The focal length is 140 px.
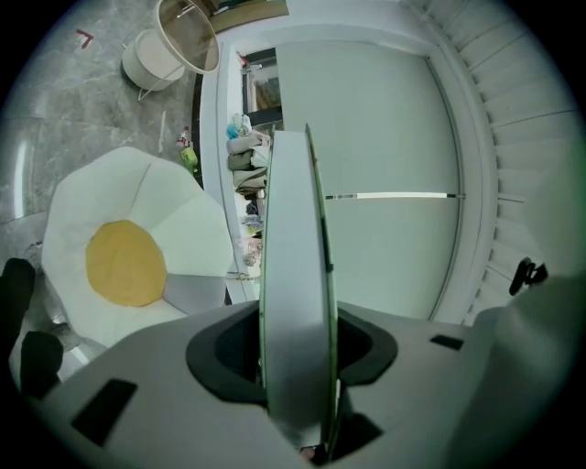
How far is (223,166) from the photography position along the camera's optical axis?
0.935 m

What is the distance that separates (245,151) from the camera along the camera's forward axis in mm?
896

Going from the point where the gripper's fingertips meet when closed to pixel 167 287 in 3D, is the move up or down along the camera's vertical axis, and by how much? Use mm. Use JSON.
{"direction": "down", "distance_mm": 226}

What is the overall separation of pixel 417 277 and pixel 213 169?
2.181m

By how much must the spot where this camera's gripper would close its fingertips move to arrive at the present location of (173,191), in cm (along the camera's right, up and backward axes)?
(-57.3, 25.4, -41.4)

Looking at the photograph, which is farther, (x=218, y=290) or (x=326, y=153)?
(x=326, y=153)

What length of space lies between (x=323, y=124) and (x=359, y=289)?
5.058 ft

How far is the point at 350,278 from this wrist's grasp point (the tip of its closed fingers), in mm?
1310

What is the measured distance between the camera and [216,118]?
0.835m

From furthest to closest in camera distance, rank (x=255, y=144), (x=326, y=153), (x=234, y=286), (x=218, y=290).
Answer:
(x=234, y=286) → (x=326, y=153) → (x=255, y=144) → (x=218, y=290)

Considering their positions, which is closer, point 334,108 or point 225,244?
point 225,244

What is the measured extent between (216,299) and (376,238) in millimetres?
1296

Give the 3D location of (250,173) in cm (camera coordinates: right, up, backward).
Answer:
(-30.2, 43.5, -92.7)

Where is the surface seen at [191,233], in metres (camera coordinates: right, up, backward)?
(-0.532, 0.005, -0.639)

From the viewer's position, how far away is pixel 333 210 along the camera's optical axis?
43.75 inches

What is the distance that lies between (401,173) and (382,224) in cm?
48.1

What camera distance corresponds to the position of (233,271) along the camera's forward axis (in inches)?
45.90

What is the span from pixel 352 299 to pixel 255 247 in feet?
3.621

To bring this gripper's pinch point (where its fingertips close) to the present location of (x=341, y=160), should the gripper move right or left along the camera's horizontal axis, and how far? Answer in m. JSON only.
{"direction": "right", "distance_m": 0.381}

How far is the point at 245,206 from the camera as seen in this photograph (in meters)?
1.163

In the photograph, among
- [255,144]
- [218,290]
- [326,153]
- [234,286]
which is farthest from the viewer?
[234,286]

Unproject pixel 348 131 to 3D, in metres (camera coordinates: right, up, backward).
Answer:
(0.454, 0.836, -0.931)

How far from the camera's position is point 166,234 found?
56.3cm

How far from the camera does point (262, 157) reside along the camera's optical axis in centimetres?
88.1

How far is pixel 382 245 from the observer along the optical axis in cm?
112.6

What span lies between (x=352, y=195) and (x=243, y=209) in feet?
3.008

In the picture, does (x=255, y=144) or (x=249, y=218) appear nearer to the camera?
(x=255, y=144)
